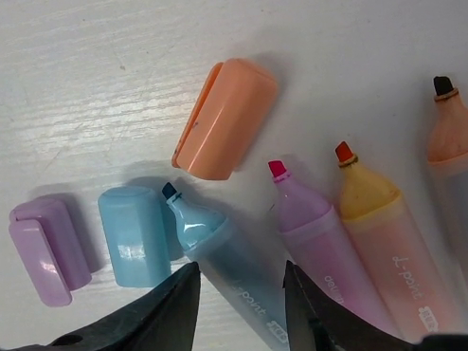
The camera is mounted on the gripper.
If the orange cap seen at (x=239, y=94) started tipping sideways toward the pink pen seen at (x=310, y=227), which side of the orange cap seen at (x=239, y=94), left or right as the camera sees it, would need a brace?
right

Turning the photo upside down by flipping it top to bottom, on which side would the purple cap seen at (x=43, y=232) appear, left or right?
left

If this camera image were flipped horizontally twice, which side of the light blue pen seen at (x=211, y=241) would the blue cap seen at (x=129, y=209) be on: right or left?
left

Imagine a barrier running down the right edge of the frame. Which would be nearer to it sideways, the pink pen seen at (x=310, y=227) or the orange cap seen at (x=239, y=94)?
the pink pen

